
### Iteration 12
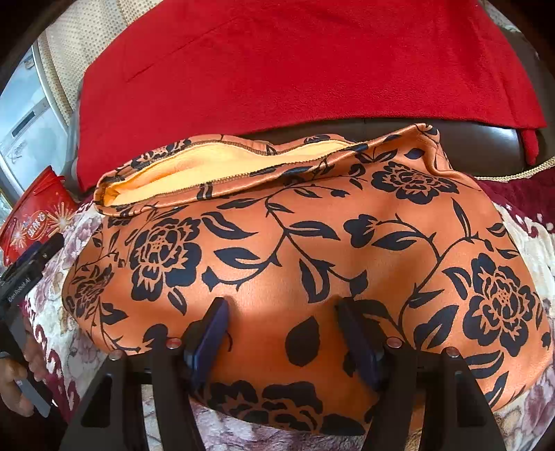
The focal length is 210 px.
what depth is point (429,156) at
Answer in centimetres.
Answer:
16.9 cm.
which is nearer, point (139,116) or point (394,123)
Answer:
Point (394,123).

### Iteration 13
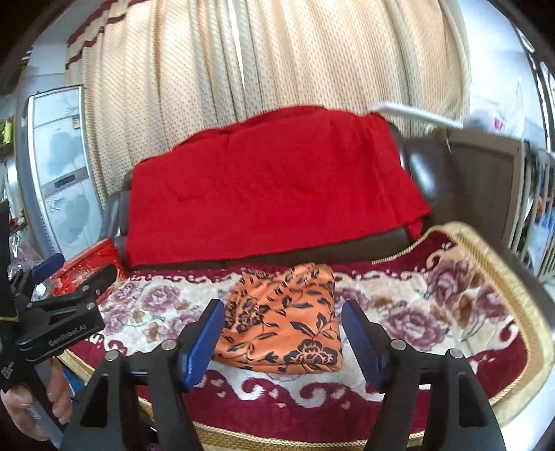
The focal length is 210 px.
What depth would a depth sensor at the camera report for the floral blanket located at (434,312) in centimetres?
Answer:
36.6 cm.
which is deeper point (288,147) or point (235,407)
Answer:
Point (288,147).
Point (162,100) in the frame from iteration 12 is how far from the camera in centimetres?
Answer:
37.0 cm.
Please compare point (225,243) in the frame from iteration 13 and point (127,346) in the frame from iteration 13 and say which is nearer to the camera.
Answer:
Point (127,346) in the frame from iteration 13.
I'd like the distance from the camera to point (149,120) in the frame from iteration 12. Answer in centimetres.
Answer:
39.7 cm.
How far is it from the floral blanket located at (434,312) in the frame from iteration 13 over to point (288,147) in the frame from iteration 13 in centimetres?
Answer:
65.5 cm.
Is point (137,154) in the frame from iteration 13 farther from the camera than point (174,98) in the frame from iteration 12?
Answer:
Yes.
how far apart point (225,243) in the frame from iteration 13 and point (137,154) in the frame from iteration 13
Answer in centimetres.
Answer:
104.6 cm.
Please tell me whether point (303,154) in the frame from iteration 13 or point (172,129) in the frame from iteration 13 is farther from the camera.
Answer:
Point (172,129) in the frame from iteration 13.
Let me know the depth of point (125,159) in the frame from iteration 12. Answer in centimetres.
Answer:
45.4 cm.
